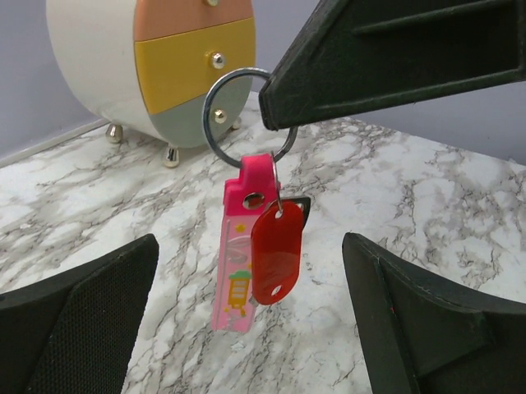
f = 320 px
Robot, how far are your fingertips from the pink plastic strap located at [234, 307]?
=> 30 millimetres in a straight line.
